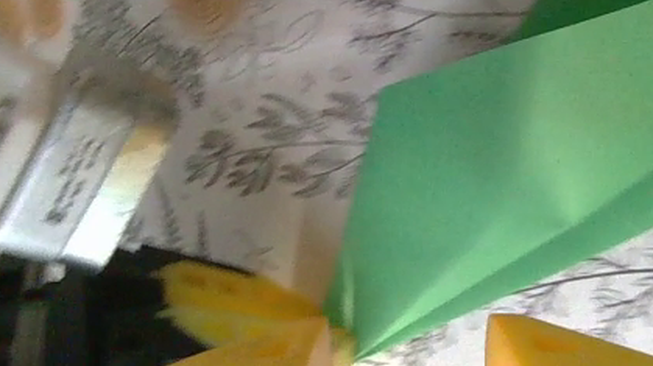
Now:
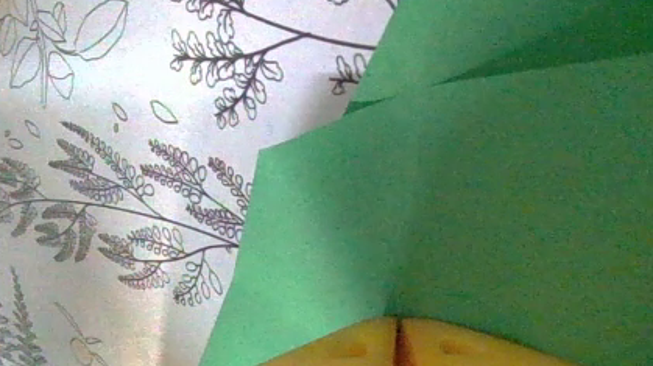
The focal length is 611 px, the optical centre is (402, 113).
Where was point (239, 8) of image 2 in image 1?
[396, 5]
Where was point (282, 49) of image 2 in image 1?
[421, 23]
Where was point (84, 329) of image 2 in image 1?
[258, 243]
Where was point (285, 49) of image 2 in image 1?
[423, 23]
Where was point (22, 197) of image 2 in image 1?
[219, 155]
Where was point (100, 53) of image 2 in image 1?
[298, 46]
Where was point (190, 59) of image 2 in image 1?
[360, 39]
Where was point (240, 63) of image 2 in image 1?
[394, 35]
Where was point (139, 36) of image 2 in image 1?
[328, 31]
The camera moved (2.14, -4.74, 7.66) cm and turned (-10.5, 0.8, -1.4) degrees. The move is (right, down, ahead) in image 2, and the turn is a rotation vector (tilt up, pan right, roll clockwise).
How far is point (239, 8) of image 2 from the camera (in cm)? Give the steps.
Match in image 1: (396, 5)
Lens distortion: small
With the camera's turn undone = (396, 5) rotated by (10.5, -0.8, 1.4) degrees = (391, -116)
Disparity in x = 391 - 239 = 152 px
Pixels from centre = 391 - 402 = -11 px
Depth = (focal length * move right - pixels from centre * move ahead) / disparity = (611 * 2.14 - (-11) * 7.66) / 152 = (1307.54 - (-84.26)) / 152 = 1391.8 / 152 = 9.2 cm
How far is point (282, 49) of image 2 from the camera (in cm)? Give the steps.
Match in image 1: (421, 23)
Lens distortion: small
With the camera's turn undone = (421, 23) rotated by (10.5, -0.8, 1.4) degrees = (417, -95)
Disparity in y = -95 - 49 = -144 px
Pixels from centre = -95 - 113 = -208 px
Depth = (focal length * move down - pixels from centre * move ahead) / disparity = (611 * (-4.74) - (-208) * 7.66) / (-144) = (-2896.14 - (-1593.28)) / (-144) = -1302.86 / (-144) = 9.0 cm
